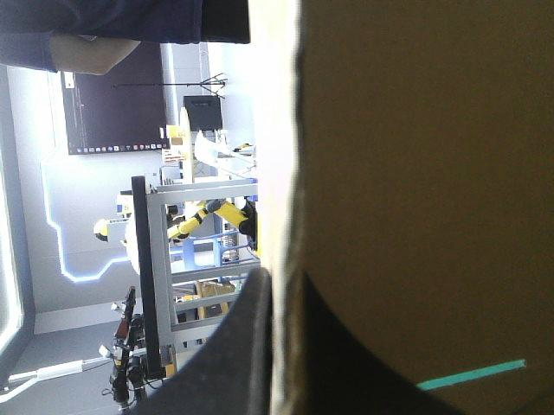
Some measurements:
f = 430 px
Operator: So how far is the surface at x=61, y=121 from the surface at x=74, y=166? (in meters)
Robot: about 0.461 meters
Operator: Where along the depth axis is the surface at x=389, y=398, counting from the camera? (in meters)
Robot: about 0.061 meters
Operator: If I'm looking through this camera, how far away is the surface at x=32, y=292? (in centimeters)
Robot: about 447.9 centimeters
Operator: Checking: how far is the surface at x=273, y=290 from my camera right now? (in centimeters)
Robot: about 10.3 centimeters
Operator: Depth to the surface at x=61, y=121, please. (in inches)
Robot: about 168.6 inches
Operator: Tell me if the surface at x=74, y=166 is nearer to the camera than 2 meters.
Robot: no
